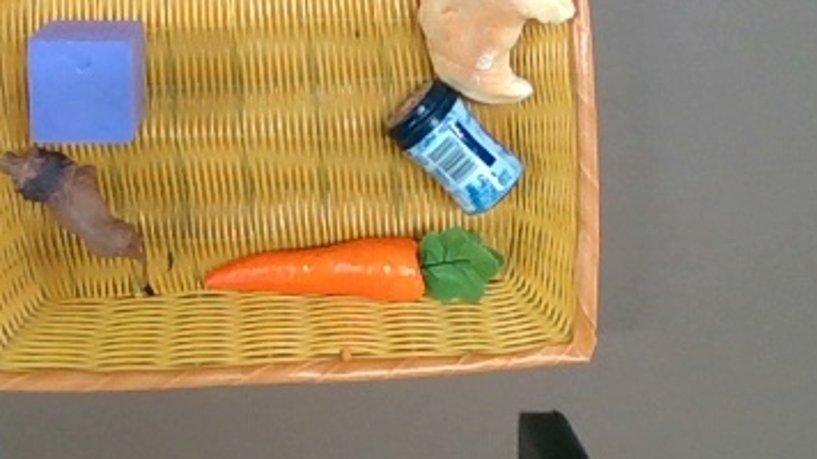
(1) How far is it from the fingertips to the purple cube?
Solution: My estimate: 374 millimeters.
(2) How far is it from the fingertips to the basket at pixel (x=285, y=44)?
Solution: My estimate: 416 millimeters.
